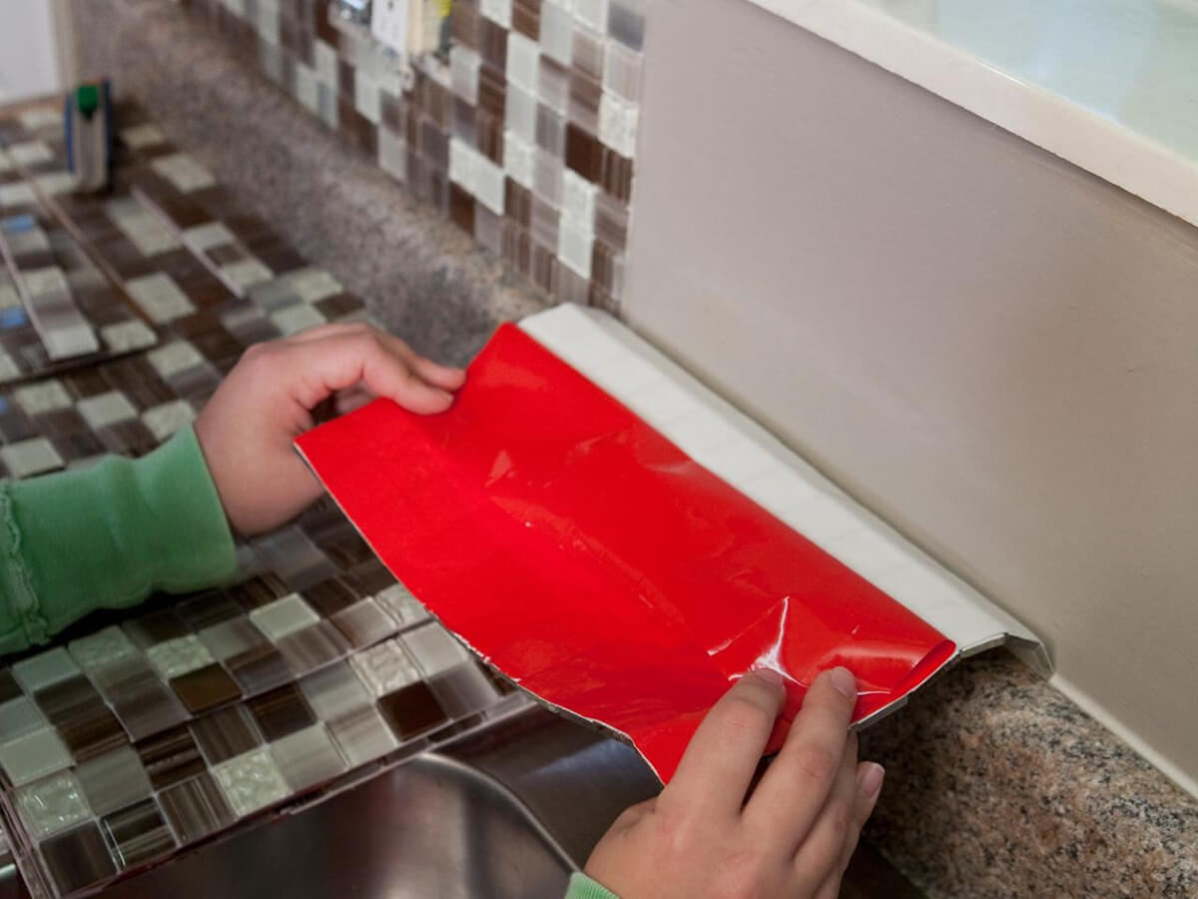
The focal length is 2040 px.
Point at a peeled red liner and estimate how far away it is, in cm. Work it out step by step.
Location: (603, 555)
Opposite edges: (310, 431), (904, 694)
Size in pixels = √((904 - 310)² + (694 - 431)²) = 650 px
Physical size ≈ 22.2 cm
Depth = focal length · physical size / size in pixels = 2040 · 22.2 / 650 = 69.7 cm
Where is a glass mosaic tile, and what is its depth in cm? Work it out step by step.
Location: (251, 781)
Opposite edges: (214, 775), (289, 789)
Size in pixels = √((289 - 214)² + (789 - 775)²) = 76 px
Physical size ≈ 2.6 cm
Depth = focal length · physical size / size in pixels = 2040 · 2.6 / 76 = 69.8 cm
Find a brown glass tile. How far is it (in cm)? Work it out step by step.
Location: (80, 718)
Opposite edges: (50, 685), (112, 748)
Size in pixels = √((112 - 50)² + (748 - 685)²) = 88 px
Physical size ≈ 3.1 cm
Depth = focal length · physical size / size in pixels = 2040 · 3.1 / 88 = 71.9 cm
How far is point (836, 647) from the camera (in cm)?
65.1
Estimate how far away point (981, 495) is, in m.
0.675
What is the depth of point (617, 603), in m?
0.688
